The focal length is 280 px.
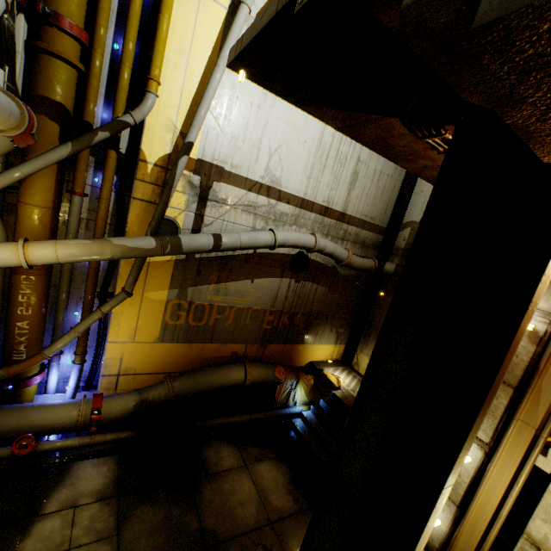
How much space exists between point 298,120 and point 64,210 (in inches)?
270

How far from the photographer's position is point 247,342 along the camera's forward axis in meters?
9.93

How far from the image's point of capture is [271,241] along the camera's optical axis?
25.6 feet

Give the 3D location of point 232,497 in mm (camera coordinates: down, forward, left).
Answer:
(5208, 6473, 1001)

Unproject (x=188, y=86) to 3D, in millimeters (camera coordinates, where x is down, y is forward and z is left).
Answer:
(-4676, 6816, 2162)

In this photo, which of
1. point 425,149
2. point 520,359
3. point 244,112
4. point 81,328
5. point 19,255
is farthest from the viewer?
point 244,112

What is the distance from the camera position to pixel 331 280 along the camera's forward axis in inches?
432

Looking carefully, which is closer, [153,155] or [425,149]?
[425,149]

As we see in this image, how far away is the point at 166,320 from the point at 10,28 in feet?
21.9

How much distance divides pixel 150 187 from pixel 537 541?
11430 mm

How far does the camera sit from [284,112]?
813cm

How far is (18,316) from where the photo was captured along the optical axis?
636 cm

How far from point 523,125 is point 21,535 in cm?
880

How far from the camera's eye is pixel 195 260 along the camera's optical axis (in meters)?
8.18

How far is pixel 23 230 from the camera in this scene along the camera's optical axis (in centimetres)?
597

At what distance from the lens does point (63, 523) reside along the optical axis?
5.13 m

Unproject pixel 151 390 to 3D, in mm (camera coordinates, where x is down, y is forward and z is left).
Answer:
(3188, 7641, 3450)

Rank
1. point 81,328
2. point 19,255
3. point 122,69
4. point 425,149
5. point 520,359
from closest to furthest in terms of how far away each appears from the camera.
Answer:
point 425,149
point 19,255
point 520,359
point 122,69
point 81,328

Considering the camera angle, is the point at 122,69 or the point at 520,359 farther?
the point at 122,69

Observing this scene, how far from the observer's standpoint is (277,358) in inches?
427

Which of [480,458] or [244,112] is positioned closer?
[480,458]

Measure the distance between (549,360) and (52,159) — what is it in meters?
10.6

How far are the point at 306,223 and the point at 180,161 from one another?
14.9 ft
